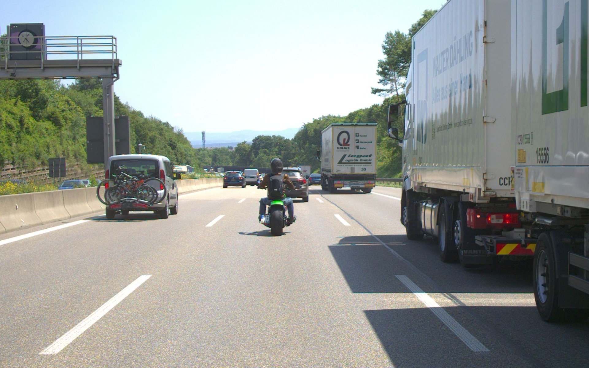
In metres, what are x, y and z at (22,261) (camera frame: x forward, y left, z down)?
(16.36, 4.22, 1.21)

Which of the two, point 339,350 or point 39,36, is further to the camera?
point 39,36

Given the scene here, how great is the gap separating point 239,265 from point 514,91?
5448 millimetres

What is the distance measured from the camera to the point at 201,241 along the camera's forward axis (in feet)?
68.0

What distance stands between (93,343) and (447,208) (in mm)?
9389

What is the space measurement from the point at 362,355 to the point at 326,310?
2.52 m

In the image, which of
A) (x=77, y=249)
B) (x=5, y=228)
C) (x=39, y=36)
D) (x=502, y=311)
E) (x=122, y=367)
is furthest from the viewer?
(x=39, y=36)

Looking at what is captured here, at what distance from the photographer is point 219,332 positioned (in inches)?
377

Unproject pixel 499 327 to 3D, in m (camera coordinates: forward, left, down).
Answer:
(9.96, -1.94, 1.35)

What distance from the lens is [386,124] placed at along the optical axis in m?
58.7

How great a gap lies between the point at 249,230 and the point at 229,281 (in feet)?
34.1

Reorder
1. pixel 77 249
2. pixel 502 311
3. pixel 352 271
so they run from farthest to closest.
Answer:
pixel 77 249 → pixel 352 271 → pixel 502 311

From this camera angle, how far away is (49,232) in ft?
76.3

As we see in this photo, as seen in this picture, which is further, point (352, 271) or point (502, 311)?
point (352, 271)

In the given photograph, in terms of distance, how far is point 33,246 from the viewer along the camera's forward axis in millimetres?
19289

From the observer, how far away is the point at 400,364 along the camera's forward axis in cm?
802

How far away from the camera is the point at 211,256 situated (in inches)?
688

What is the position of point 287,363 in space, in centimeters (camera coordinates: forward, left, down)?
(814, 6, 138)

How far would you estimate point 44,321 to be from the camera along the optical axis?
33.4ft

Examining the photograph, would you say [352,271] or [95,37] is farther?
[95,37]

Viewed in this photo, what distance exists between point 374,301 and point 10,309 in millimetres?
3934

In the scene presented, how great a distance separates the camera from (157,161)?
1132 inches

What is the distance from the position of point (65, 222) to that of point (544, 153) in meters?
19.0
